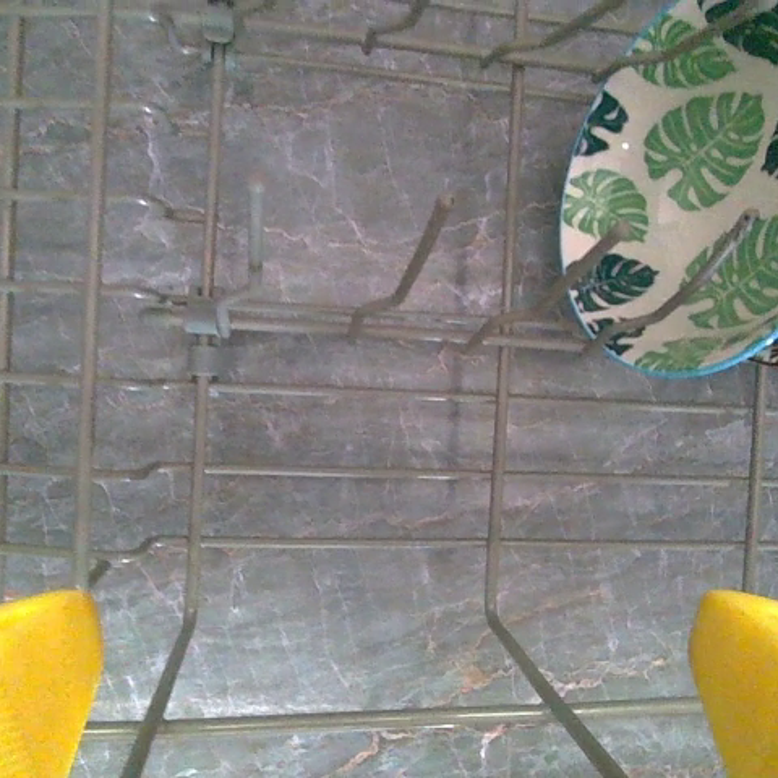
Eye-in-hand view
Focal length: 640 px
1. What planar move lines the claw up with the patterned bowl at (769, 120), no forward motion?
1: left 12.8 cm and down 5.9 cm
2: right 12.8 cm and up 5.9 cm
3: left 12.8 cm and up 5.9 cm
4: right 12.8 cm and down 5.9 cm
2: right 12.8 cm and up 5.9 cm
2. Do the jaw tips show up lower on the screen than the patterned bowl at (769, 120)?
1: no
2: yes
2: yes
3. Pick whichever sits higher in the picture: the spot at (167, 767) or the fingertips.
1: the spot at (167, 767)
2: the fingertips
2: the fingertips
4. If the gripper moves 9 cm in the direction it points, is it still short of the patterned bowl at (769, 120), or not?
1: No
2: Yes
2: Yes
